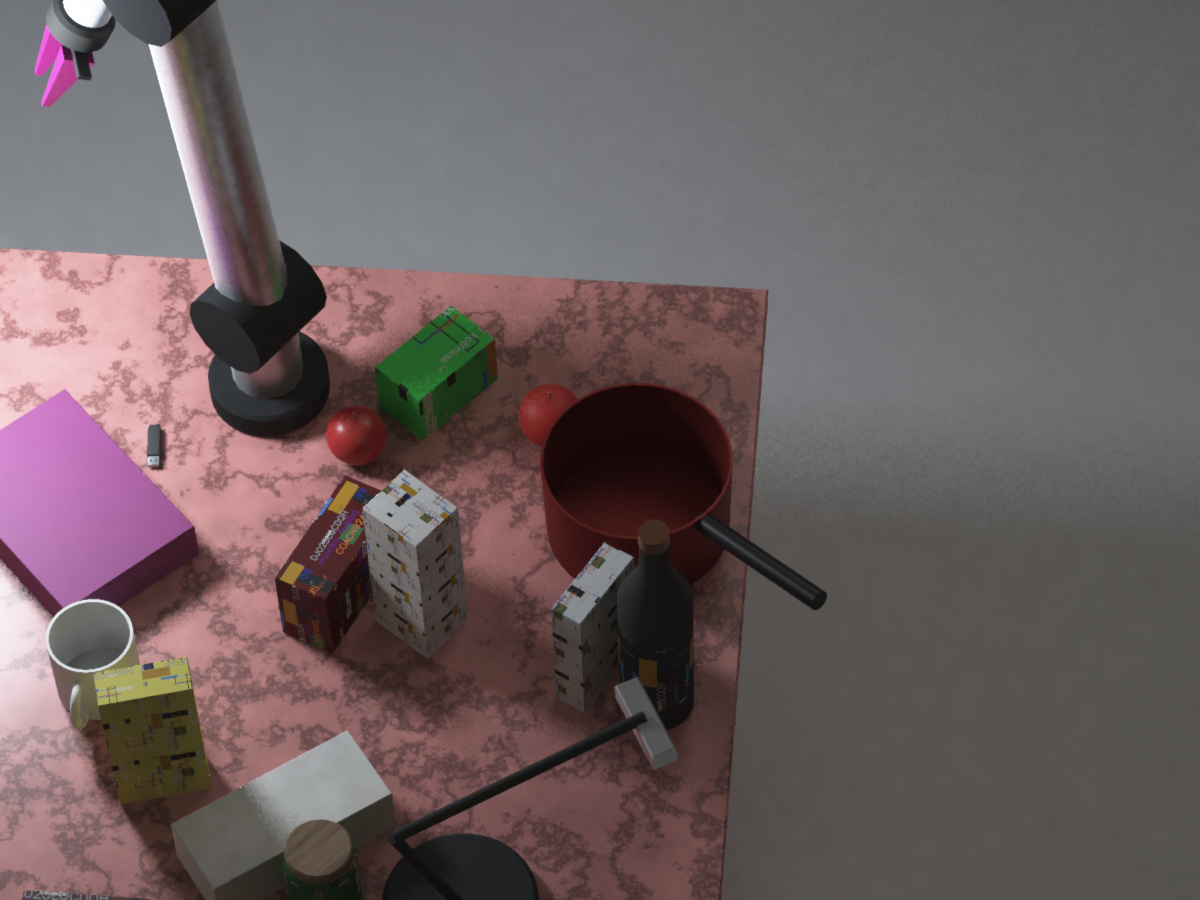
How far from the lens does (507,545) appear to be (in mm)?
4232

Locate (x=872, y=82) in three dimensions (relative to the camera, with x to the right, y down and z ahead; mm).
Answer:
(374, -505, 5509)

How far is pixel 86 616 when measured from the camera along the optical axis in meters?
4.112

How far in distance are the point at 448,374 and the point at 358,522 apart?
231 mm

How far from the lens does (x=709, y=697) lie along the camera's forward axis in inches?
161.98

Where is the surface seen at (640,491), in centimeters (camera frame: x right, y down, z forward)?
(4.3, 4.4, 426.4)

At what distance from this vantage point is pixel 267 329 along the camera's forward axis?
4.190m

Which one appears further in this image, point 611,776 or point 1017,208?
point 1017,208

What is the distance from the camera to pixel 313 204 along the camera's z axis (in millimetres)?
5403

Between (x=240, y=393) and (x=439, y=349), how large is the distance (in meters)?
0.221

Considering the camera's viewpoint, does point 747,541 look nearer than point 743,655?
Yes

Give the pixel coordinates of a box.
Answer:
[589, 628]

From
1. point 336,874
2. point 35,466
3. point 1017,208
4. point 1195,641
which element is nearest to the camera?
point 336,874

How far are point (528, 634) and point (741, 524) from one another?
26.2cm

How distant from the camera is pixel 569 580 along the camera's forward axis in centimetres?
420.4

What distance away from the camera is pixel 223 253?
4.125 meters

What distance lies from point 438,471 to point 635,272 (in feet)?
3.563

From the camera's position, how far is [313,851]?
387.4cm
